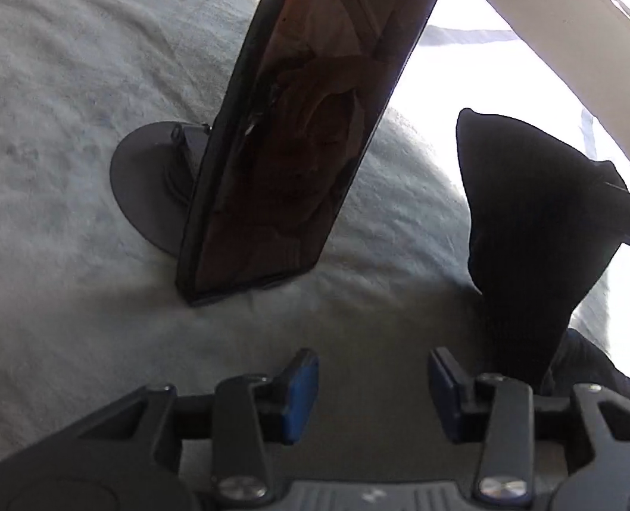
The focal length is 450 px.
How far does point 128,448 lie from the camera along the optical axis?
0.220 ft

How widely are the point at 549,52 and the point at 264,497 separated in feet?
8.394

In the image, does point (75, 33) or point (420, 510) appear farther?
point (75, 33)

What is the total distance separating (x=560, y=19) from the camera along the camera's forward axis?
6.137 ft

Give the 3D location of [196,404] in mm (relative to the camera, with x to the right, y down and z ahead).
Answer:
(-28, 34, 95)

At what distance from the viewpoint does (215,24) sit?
282 mm

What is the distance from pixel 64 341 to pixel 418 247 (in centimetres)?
19.5

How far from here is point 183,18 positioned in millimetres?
266

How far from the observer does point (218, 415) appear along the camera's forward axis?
0.086 meters

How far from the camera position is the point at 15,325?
0.396 feet

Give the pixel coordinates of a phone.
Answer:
(317, 88)

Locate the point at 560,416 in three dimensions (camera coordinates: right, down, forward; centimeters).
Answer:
(5.4, 3.7, 8.5)

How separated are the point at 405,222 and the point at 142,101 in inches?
6.57

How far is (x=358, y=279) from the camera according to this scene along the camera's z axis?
218mm

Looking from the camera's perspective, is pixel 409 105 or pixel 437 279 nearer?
pixel 437 279

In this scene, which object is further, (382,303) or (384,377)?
(382,303)

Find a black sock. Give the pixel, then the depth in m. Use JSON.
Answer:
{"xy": [521, 215], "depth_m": 0.207}

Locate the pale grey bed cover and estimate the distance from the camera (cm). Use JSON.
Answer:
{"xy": [49, 118], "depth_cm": 17.0}

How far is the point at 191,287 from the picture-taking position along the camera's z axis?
0.154 m

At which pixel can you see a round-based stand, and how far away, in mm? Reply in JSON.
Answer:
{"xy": [143, 183], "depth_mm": 182}

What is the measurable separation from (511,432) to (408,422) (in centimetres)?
11.4
